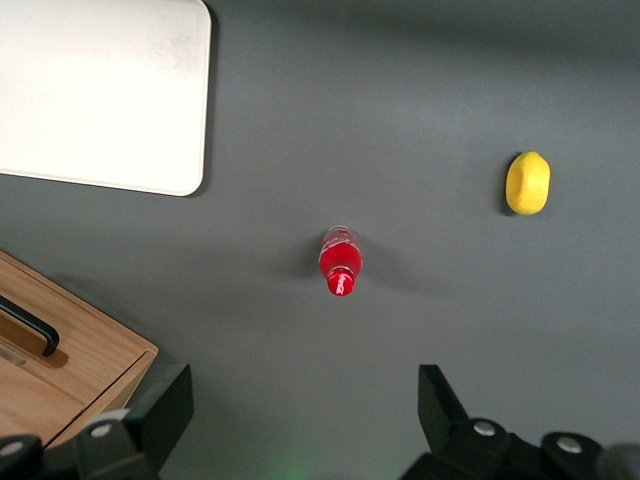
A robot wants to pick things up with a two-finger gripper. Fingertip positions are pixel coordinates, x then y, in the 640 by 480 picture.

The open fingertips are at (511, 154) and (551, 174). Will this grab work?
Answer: Yes

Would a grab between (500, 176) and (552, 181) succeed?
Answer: Yes

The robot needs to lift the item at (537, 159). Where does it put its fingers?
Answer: [[498, 179], [550, 193]]

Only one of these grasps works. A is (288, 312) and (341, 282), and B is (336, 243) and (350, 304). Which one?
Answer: B

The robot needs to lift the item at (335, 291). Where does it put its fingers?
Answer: [[316, 269], [363, 268]]

